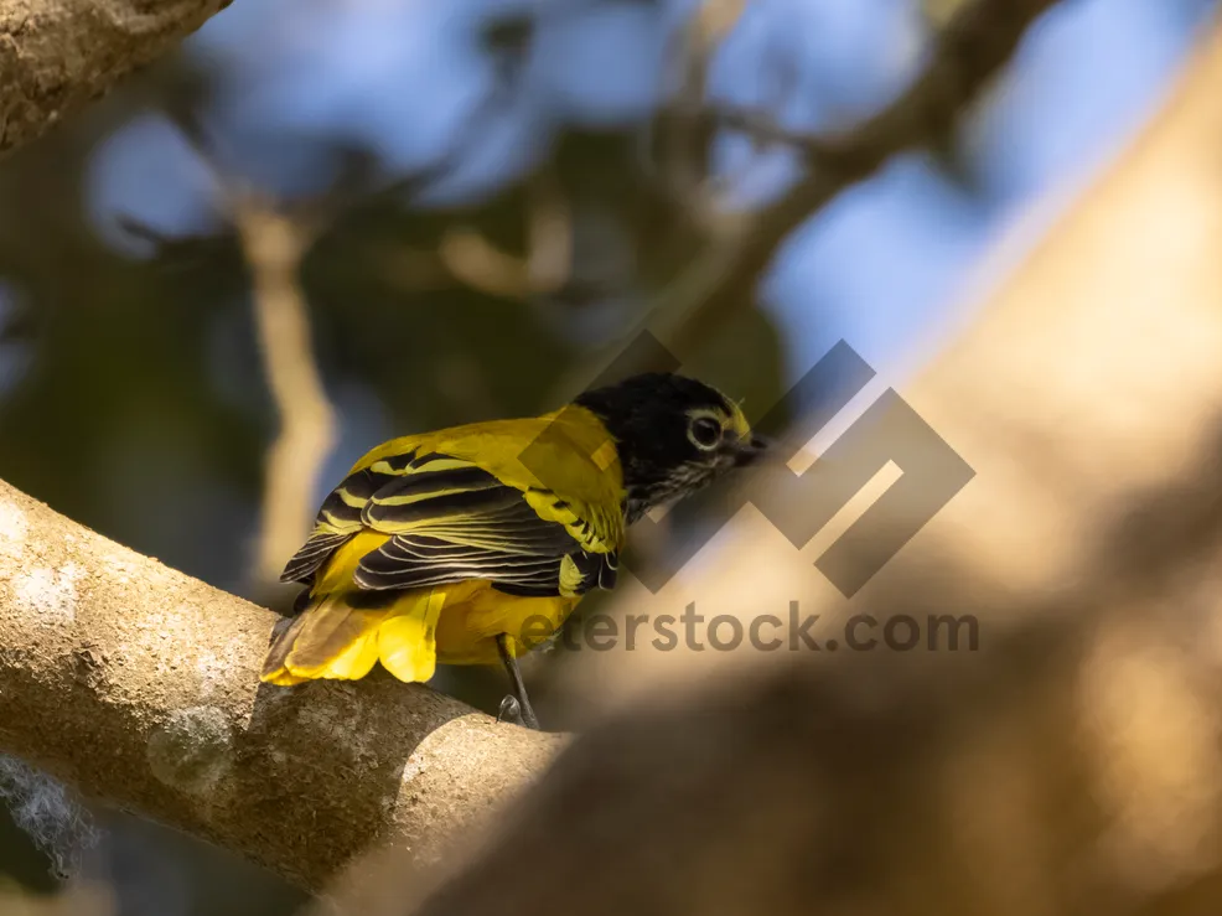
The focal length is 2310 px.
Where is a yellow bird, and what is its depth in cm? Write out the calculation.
Location: (493, 529)
Edge pixels: (267, 658), (735, 404)
Size in the image = √((735 − 267)² + (658 − 404)²) = 532 px
Real size ≈ 15.5 cm
Depth = focal length × real size / size in the image = 2310 × 15.5 / 532 = 67.3 cm
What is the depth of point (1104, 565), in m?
0.328
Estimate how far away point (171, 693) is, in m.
0.555
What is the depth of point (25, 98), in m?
0.617
